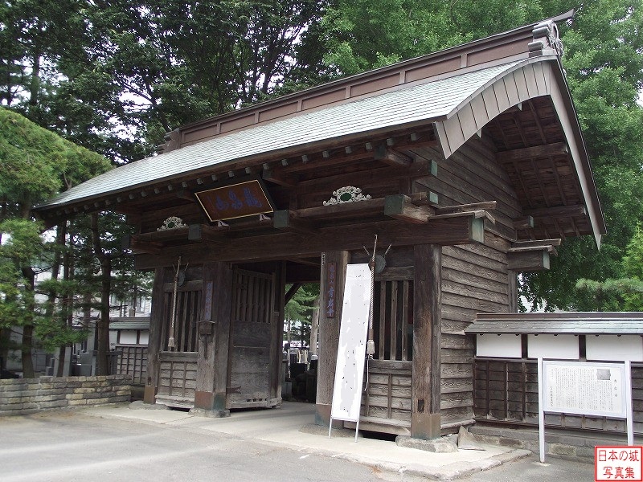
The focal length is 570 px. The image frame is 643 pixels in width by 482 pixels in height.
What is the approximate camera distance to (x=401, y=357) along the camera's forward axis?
8789 mm

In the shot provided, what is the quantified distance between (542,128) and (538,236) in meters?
3.40

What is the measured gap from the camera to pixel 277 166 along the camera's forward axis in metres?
8.79

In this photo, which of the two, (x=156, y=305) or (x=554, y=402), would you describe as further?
(x=156, y=305)

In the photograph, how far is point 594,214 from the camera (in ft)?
38.6

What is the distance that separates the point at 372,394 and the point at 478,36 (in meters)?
13.4

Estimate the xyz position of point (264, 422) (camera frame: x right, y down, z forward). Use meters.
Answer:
(-1.03, 3.30, 10.30)

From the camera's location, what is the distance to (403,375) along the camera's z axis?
8.55 metres

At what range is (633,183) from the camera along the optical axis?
14.4 m

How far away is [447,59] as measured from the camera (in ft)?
33.4

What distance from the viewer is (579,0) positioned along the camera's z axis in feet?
60.5

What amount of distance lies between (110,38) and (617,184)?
16.5 metres

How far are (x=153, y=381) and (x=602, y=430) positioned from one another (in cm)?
847

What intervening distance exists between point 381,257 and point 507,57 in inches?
159

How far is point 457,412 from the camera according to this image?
9023 mm

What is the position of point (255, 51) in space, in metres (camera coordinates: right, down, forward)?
(-2.63, -7.50, 22.50)

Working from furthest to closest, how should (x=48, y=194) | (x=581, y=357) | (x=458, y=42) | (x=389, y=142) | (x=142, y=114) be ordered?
1. (x=142, y=114)
2. (x=458, y=42)
3. (x=48, y=194)
4. (x=581, y=357)
5. (x=389, y=142)

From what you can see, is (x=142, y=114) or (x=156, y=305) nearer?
(x=156, y=305)

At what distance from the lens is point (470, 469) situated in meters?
6.98

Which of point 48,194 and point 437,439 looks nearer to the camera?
point 437,439

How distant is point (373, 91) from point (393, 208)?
13.1ft

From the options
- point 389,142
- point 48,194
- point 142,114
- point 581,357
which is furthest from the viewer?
point 142,114

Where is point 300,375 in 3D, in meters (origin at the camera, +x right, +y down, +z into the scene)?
(-0.58, 3.65, 15.38)
